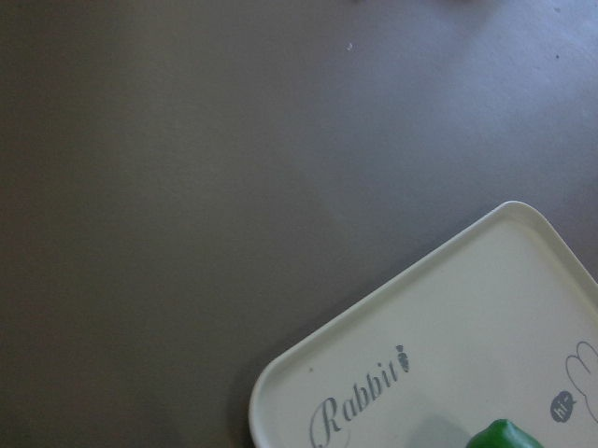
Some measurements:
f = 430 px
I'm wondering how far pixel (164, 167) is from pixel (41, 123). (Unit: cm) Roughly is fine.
Approx. 8 cm.
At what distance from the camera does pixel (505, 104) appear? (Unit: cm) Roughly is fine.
Approx. 44 cm.
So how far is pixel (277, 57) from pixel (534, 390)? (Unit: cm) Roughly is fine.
Approx. 32 cm.
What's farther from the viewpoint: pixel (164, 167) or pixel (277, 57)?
Pixel (277, 57).
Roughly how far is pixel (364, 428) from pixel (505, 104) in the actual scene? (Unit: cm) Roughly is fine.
Approx. 36 cm.
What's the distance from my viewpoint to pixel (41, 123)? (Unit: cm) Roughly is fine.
Approx. 26 cm.
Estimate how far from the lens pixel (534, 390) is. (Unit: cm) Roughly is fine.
Approx. 30 cm.
